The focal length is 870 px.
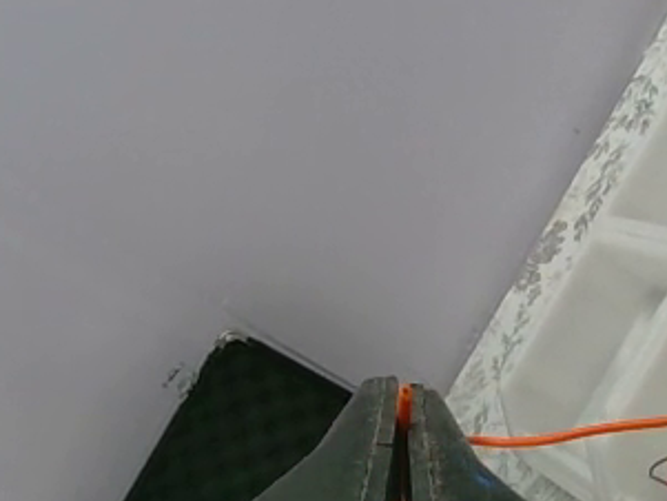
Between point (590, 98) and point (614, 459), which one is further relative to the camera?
point (590, 98)

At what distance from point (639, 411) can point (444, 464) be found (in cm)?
46.6

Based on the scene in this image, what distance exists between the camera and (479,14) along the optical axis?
810 mm

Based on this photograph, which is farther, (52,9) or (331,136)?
(331,136)

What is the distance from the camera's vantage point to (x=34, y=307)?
71.3 cm

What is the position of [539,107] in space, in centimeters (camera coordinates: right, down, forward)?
(20.2, -13.9, 84.4)

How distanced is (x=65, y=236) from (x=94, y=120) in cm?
9.4

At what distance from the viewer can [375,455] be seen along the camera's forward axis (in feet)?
0.341

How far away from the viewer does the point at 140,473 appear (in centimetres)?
70.6

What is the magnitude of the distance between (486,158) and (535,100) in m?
0.076

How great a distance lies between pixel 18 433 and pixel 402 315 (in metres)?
0.347

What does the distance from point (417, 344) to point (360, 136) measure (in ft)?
0.673

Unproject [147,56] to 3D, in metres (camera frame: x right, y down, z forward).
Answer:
(-0.147, -0.154, 0.718)

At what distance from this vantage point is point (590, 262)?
63.7 cm

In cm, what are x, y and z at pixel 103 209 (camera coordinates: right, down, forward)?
(-18.4, -3.2, 72.1)

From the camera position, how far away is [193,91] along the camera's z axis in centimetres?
73.4

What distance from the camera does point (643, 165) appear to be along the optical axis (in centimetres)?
64.5

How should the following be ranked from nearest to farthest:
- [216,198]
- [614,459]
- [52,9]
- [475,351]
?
1. [614,459]
2. [52,9]
3. [216,198]
4. [475,351]

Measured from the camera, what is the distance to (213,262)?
757 mm

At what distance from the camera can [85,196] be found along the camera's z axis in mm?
716

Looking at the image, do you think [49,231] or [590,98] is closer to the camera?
[49,231]

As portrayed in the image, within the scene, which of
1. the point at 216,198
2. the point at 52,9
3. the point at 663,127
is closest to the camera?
the point at 663,127

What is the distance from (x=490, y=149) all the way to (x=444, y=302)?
0.153 m
